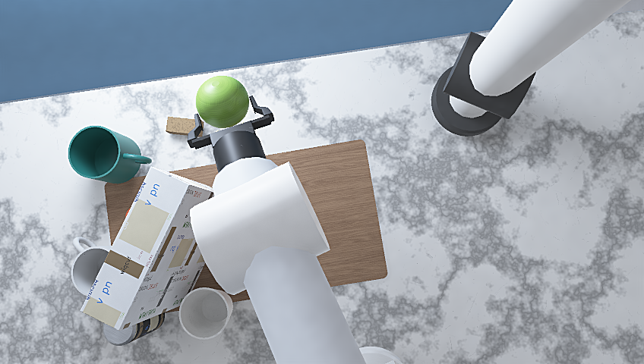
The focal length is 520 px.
Okay, the cup at (205, 312) versus the surface at (130, 305): which one's closer to the camera?
the surface at (130, 305)
Okay, the mug at (102, 155) versus the surface at (336, 29): which one's closer to the camera?
the mug at (102, 155)
Okay, the box at (181, 126) versus the surface at (213, 133): which one's closer to the camera?
the surface at (213, 133)
How far back from the lens is the surface at (74, 281)? A rough figure will do. Spell it out.
thirty-four inches
Give me the depth of the surface at (572, 111). A rough figure will do. Spell it out.
thirty-seven inches
Give me the depth of the surface at (67, 328). A rough figure will do. Spell it out.
thirty-seven inches
How far off is the mug at (102, 155) from the surface at (67, 328)? A rough figure will do. Spell it out.
thirteen inches
What's the range from the camera to the surface at (295, 86)? A rough figure will do. Spell it out.
thirty-eight inches
